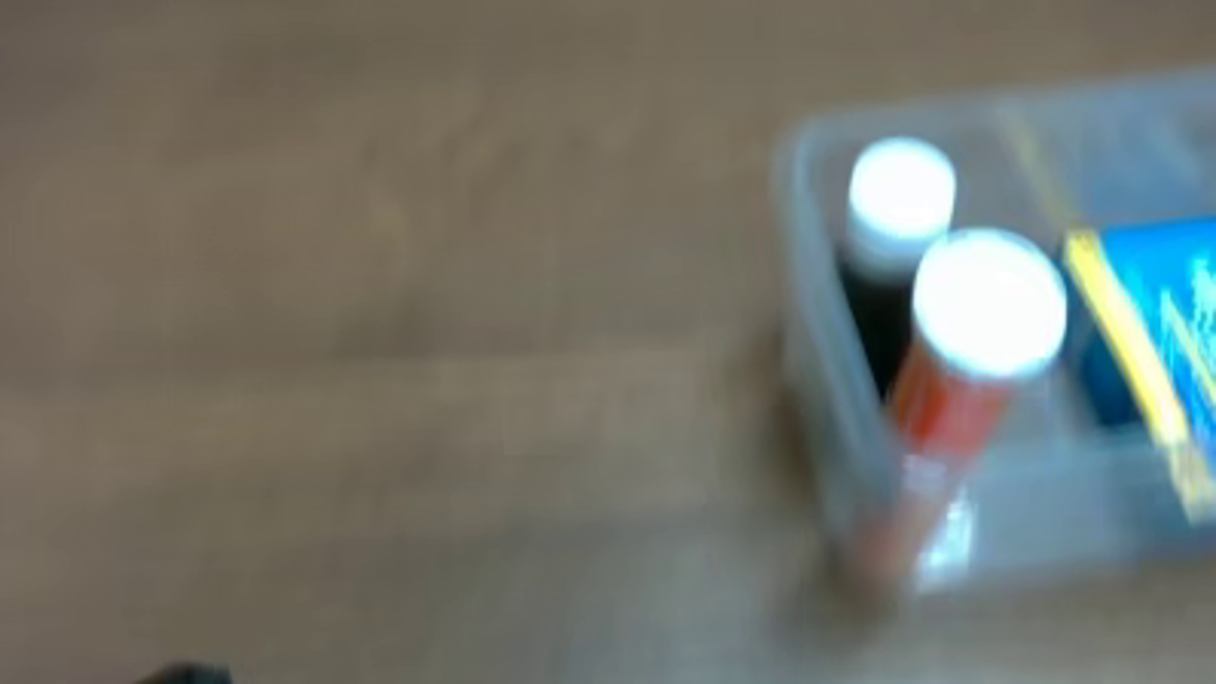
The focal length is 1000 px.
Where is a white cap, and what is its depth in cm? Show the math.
Position in the image: (902, 172)
Edges: (901, 138), (901, 273)
Span in pixels = 273 - 138 = 135 px
True span ≈ 3.8 cm
Depth = focal length × true span / span in pixels = 1000 × 3.8 / 135 = 28.1 cm
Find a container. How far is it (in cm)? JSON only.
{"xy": [1162, 145], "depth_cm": 34.6}
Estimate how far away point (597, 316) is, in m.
0.386
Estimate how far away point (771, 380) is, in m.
0.372
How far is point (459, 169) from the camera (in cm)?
42.8
